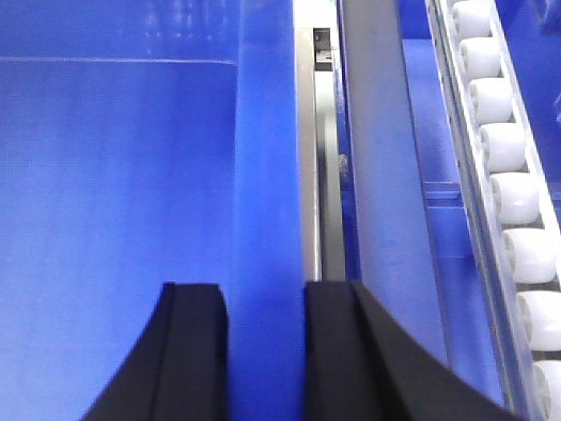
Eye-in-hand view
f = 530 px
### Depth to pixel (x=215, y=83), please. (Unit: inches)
Close to 13 inches.

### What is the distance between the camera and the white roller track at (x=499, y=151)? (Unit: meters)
The camera is 0.33 meters from the white roller track at (x=499, y=151).

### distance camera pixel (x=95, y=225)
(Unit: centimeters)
The depth is 28 centimeters.

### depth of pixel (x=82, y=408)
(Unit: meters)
About 0.27 meters from the camera.

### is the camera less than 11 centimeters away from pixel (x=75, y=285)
no

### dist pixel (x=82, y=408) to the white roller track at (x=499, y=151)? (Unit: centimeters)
roughly 28 centimeters

